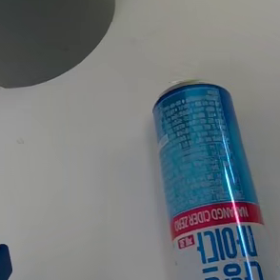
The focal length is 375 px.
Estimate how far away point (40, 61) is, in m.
0.297
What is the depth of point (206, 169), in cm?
20.5
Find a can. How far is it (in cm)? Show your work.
Pixel: (209, 201)
Edges: (165, 208), (256, 196)
Span in pixels = √((256 - 165)² + (208 - 196)²) = 92 px
Real span ≈ 5.2 cm
Depth = focal length × real span / span in pixels = 375 × 5.2 / 92 = 21.2 cm
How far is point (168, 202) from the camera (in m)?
0.218
